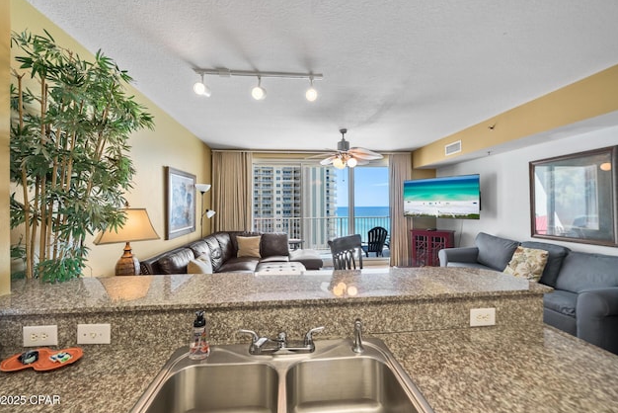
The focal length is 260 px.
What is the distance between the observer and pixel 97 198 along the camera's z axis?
1352 mm

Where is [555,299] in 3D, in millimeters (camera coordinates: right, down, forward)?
(2303, 874, 2431)

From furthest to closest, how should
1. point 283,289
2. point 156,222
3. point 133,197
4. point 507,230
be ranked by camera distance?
point 507,230, point 156,222, point 133,197, point 283,289

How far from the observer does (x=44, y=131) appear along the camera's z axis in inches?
50.5

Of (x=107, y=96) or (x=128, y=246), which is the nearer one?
(x=107, y=96)

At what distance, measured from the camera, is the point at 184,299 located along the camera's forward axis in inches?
39.2

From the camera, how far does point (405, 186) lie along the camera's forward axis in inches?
208

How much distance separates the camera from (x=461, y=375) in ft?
2.59

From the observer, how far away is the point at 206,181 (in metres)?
5.01

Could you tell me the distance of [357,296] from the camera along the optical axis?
1031 mm

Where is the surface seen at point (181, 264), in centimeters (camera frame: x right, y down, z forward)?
(-144, 65, 286)

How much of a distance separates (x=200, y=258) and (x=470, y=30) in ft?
10.9

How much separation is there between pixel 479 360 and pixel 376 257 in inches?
199

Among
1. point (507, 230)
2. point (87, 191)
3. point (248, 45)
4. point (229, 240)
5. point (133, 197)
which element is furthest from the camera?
point (229, 240)

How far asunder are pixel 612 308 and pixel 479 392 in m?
2.29

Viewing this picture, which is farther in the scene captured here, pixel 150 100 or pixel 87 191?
pixel 150 100

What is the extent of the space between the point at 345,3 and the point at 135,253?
9.27 ft

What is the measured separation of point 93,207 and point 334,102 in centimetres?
246

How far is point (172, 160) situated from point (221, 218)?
1.95 meters

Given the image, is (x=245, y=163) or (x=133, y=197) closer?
(x=133, y=197)

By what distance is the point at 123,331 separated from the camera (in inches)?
36.8

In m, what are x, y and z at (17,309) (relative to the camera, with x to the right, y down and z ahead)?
(-1.05, 0.37, 0.91)

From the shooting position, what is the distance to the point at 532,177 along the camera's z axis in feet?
11.3
